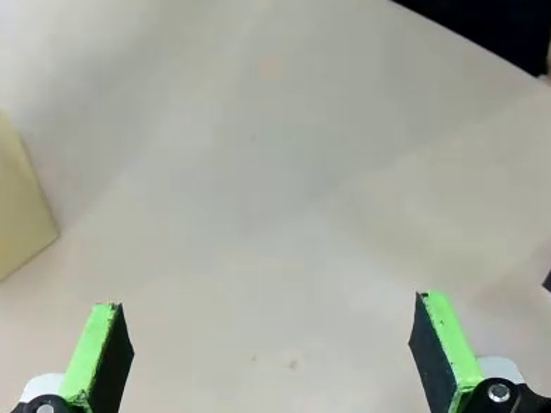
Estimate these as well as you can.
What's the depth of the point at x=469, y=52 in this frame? The depth is 428 mm.
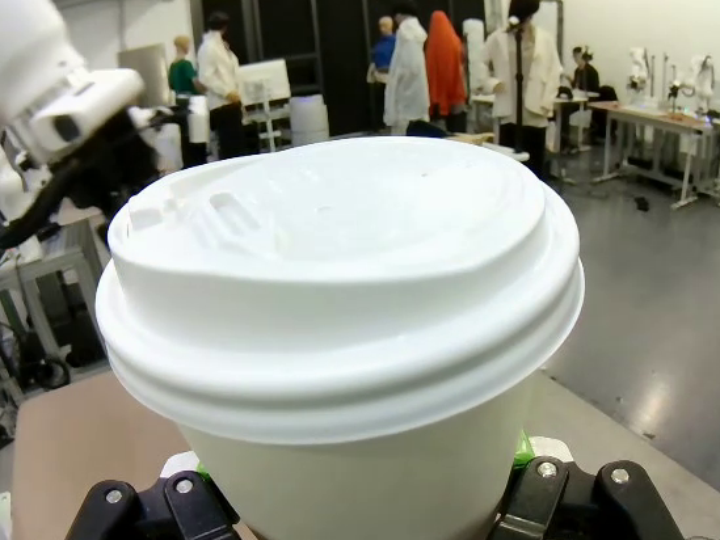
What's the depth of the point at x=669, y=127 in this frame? The depth is 3477 mm.
